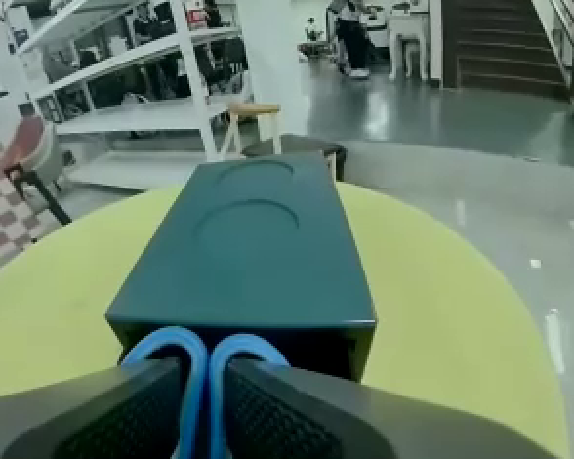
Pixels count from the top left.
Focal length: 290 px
Question: What's the z-distance of point (22, 383) from the camera?
Options: 0.254m | 0.112m | 0.168m
Answer: 0.168m

Question: What's the z-distance of point (75, 360) from the camera?
Options: 0.129m | 0.295m | 0.085m | 0.195m
Answer: 0.195m

Question: What's the z-distance of point (82, 290) from the camera?
Options: 0.259m | 1.235m | 0.566m
Answer: 0.259m

Question: What's the z-distance of point (442, 71) from the camera?
Options: 1.400m | 2.529m
Answer: 2.529m

Question: What's the z-distance of point (10, 69) from the camera?
Options: 0.846m | 2.883m | 1.562m | 0.458m
Answer: 2.883m

Question: What's the z-distance of point (286, 200) from the camera?
Options: 0.336m | 0.166m | 0.116m | 0.236m
Answer: 0.236m

Question: Would you say point (407, 211) sits under 0.63m away from the camera?
Options: Yes | No
Answer: Yes

